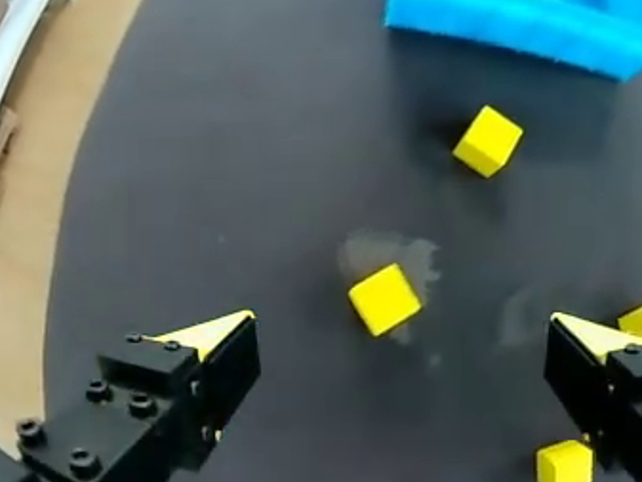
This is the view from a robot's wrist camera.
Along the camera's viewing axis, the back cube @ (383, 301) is 22 centimeters out.
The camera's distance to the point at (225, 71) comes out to 27 centimeters.
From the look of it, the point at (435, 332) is 25 centimeters from the camera.
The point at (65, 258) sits 27 centimeters from the camera.
